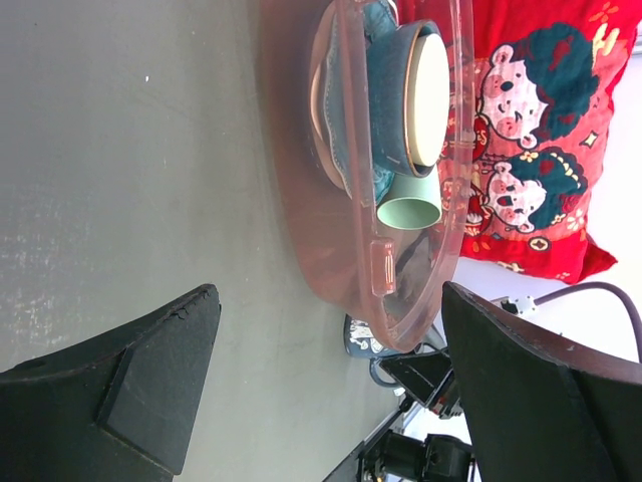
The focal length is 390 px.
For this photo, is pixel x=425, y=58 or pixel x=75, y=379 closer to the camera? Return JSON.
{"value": "pixel x=75, y=379"}
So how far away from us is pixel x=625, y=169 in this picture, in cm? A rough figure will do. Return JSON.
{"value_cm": 75}
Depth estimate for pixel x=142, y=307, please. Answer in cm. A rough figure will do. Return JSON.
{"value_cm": 24}
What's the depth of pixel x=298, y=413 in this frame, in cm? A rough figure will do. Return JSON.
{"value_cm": 41}
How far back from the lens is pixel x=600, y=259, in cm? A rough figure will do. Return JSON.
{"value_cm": 75}
